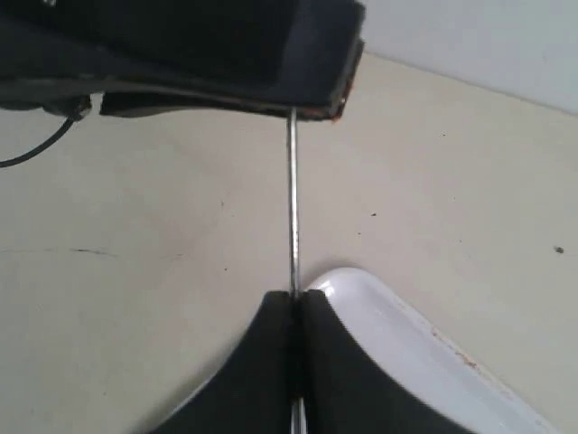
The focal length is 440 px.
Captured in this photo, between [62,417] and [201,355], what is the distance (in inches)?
4.57

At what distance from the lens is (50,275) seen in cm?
44.3

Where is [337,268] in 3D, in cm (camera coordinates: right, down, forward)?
(3.8, 5.2, 33.4)

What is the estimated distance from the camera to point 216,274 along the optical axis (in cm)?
37.2

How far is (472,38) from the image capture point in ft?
1.22

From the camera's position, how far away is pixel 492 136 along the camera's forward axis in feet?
1.20

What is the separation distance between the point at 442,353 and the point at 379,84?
0.29m

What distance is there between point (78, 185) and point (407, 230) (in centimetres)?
38.7

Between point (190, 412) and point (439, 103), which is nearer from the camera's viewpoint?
point (190, 412)

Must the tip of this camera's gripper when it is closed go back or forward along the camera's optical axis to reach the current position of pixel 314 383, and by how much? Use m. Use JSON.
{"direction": "back", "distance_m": 0.045}

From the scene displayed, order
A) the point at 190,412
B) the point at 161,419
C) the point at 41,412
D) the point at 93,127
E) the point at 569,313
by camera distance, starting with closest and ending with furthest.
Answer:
the point at 190,412
the point at 569,313
the point at 161,419
the point at 41,412
the point at 93,127

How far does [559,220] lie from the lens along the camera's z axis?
0.986ft

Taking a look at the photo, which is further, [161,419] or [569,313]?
[161,419]

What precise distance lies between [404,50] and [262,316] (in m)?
0.41

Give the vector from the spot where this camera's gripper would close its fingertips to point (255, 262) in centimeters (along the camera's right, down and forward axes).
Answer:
(-2.8, 1.9, 24.6)

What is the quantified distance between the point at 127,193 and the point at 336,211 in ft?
0.79

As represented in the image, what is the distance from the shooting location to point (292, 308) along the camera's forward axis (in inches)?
4.11

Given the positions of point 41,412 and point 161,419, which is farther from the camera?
point 41,412

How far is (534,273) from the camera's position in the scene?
0.933 feet

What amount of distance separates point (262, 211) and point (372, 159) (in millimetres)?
109

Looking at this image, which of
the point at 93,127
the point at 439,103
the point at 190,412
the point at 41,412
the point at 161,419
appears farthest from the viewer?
the point at 93,127

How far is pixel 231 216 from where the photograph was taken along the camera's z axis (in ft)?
1.34

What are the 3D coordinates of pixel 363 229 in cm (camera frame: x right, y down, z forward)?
(6.0, 2.4, 35.0)

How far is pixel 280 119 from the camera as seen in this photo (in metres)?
0.48

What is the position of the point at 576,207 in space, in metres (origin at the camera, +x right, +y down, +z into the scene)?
(0.195, 0.006, 0.302)

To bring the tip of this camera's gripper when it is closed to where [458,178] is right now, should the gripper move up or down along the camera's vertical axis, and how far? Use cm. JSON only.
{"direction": "up", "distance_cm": 5.0}

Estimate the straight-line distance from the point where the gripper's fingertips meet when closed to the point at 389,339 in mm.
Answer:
187
